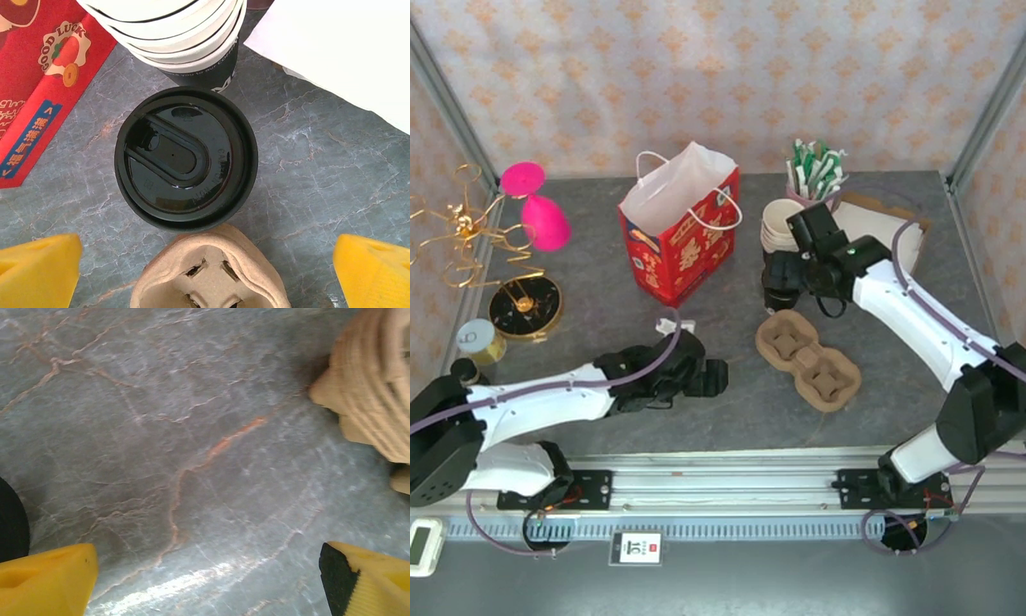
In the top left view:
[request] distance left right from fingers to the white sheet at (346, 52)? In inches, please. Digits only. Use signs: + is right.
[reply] +4.1
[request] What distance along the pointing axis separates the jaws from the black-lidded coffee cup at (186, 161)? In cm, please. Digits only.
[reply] 5.5
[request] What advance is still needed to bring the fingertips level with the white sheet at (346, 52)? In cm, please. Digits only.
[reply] 13.4
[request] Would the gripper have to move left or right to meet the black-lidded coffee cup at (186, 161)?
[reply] left
